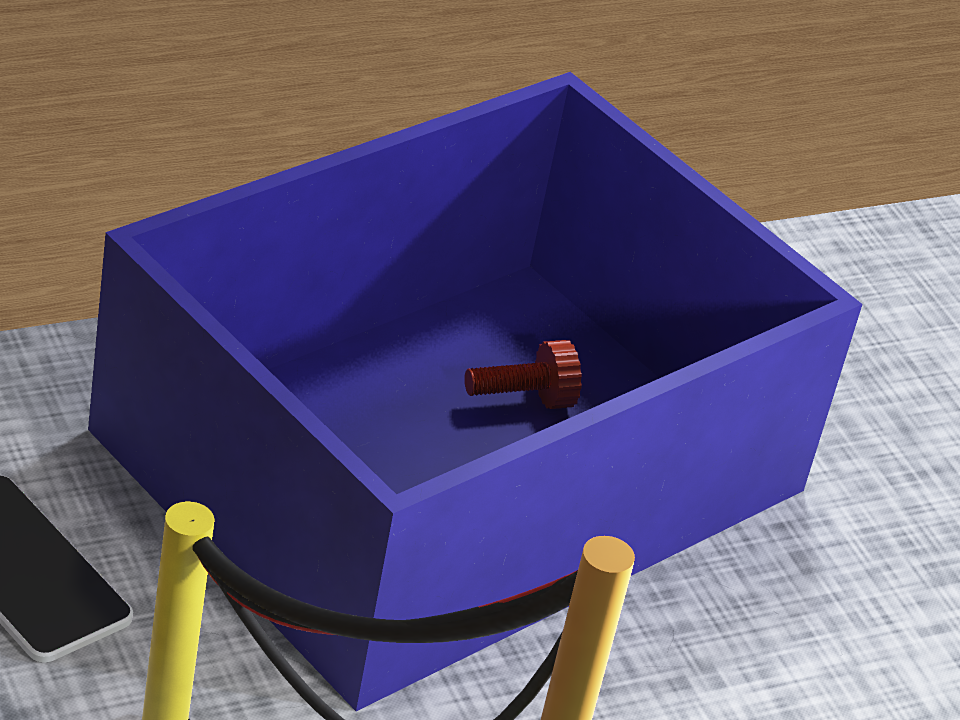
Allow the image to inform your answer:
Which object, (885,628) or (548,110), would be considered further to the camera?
(548,110)

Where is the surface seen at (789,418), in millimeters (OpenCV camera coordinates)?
(209, 39, 1862)

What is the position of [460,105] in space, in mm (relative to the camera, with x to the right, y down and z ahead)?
(-24, -317, 3444)

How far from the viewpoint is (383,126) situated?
338.3 centimetres

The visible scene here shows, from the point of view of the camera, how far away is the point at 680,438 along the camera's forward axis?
1.779 m

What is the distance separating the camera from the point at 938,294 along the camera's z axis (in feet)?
7.033

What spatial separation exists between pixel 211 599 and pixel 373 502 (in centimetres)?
19.8

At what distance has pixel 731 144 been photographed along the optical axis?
11.392 feet

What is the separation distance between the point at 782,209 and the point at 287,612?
2028 millimetres

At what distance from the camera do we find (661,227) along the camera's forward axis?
6.398ft

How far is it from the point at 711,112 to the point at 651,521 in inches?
69.36

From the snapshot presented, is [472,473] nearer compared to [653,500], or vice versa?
[472,473]

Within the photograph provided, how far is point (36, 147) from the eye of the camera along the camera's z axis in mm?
3240

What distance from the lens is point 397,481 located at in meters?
1.877

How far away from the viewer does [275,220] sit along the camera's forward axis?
1.852m

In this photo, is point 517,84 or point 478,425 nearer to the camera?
point 478,425

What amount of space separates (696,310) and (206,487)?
392 mm
